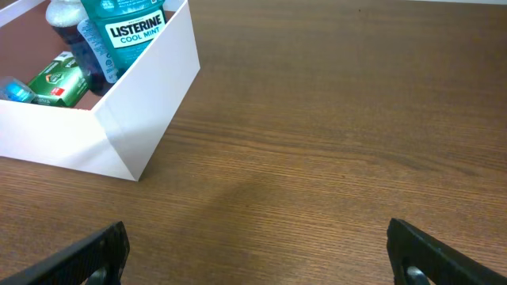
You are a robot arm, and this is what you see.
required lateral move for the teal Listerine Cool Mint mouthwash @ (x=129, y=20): left
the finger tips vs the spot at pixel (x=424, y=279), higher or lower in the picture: higher
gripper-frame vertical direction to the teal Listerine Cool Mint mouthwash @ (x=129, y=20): up
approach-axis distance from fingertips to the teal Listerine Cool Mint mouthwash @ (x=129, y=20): 204 mm
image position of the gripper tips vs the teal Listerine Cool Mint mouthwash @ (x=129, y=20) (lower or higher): lower
